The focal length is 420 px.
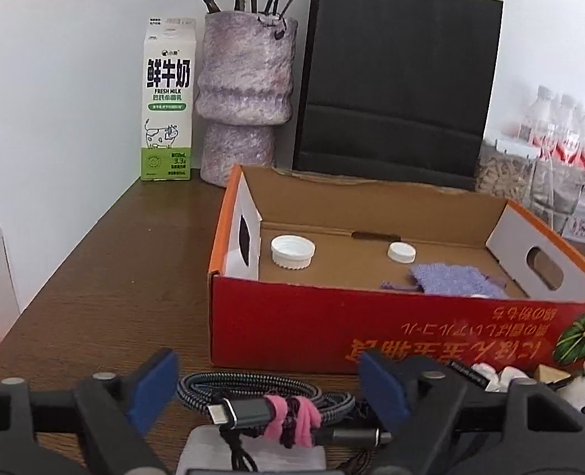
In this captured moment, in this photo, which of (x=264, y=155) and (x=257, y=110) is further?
(x=264, y=155)

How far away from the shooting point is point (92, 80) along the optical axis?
0.59 metres

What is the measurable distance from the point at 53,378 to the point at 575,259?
1.414ft

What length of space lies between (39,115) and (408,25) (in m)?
0.60

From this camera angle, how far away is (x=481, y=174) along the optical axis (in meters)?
0.56

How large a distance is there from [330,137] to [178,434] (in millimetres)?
416

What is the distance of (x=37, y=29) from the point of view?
1.775 ft

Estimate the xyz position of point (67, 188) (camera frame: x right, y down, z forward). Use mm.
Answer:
(-396, -89, 663)

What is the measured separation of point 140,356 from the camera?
254mm

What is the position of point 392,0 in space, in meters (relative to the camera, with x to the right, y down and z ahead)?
(0.132, -0.304, 0.467)

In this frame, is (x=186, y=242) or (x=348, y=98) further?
(x=348, y=98)

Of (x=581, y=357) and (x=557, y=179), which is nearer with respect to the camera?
(x=581, y=357)

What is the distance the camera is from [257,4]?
48.8 centimetres

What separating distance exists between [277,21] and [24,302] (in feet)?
2.48

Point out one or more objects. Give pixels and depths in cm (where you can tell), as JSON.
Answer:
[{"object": "purple cloth", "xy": [453, 278], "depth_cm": 37.9}, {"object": "coiled braided cable", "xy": [262, 410]}, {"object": "white packet", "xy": [206, 450], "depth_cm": 19.6}, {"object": "milk carton", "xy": [168, 101], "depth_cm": 51.8}, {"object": "red cardboard box", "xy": [385, 326], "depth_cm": 24.1}, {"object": "black paper bag", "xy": [397, 90], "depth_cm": 50.9}]

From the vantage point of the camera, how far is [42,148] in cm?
63.0

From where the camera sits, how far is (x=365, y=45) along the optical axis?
487 millimetres

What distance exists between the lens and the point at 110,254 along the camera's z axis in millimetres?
366
